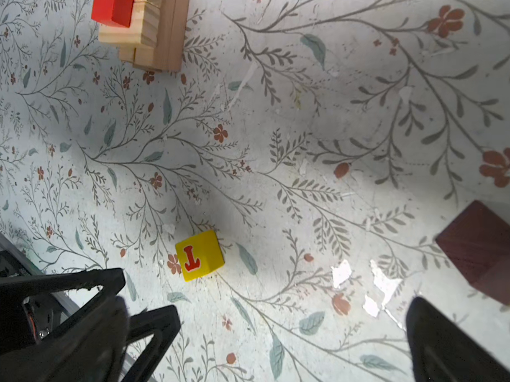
If a tracker's offset is estimated x minus true x (rightward positive), and it put the estimate on the smooth painted red cube at (113, 2) when the truth was the yellow cube at (199, 254), is the offset negative or positive?
Negative.
Which horizontal direction in the image must a gripper holding the yellow cube at (199, 254) go to deliver it to the smooth painted red cube at (113, 2), right or left?
Left.
